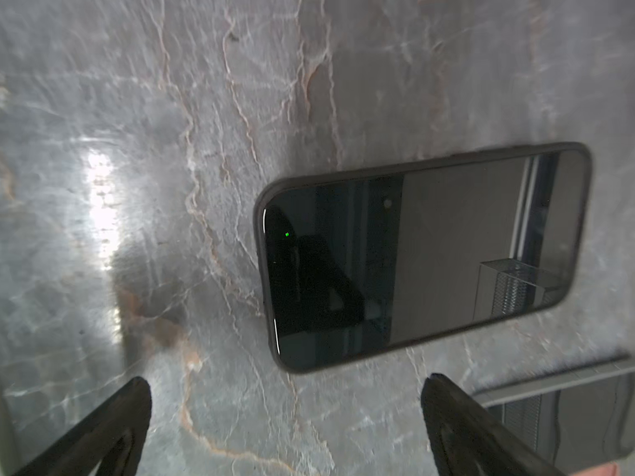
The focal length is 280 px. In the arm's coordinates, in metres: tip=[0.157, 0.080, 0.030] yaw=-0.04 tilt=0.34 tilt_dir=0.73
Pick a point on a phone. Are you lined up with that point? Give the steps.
Phone: pixel (406, 254)
Spot straight below the gripper: (272, 359)
Error right in the image ≈ 0.054 m
Error up in the image ≈ 0.039 m
Image right, in the arm's axes = (cos(yaw), sin(yaw)) = (cos(-0.04), sin(-0.04)) = (0.999, -0.040)
Image up, in the arm's axes = (-sin(yaw), cos(yaw)) = (0.040, 0.999)
Move = error right · image right + error up · image up = 0.054 · (0.999, -0.040) + 0.039 · (0.040, 0.999) = (0.056, 0.037) m
Target = tip + move = (0.157, 0.080) + (0.056, 0.037) = (0.213, 0.117) m
Length of the move = √(0.056² + 0.037²) = 0.067 m
Lined up (within 0.02 m)? 0.067 ≥ 0.02, so no
